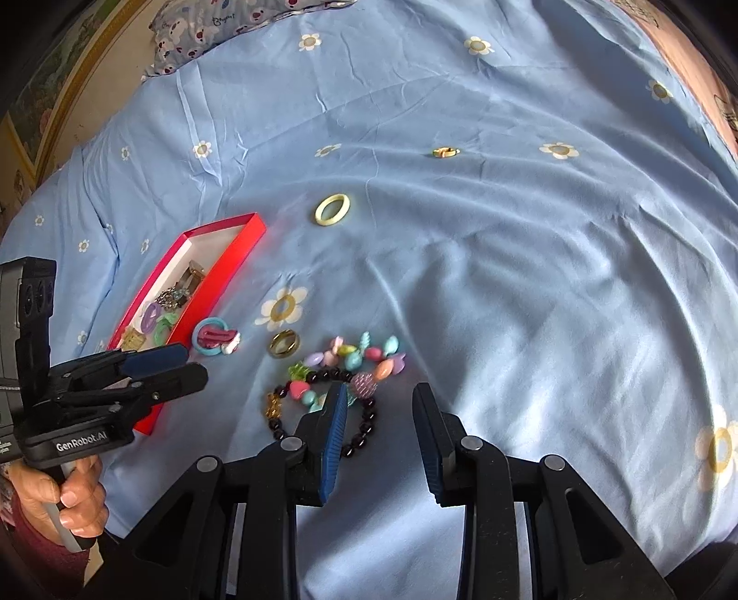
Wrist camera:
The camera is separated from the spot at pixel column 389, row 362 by 146 mm.
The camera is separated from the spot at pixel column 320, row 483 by 67 mm.
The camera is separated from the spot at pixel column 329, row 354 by 172 mm.
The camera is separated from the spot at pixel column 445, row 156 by 254 mm.
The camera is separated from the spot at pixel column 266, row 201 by 351 mm.
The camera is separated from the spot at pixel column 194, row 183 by 502 mm.
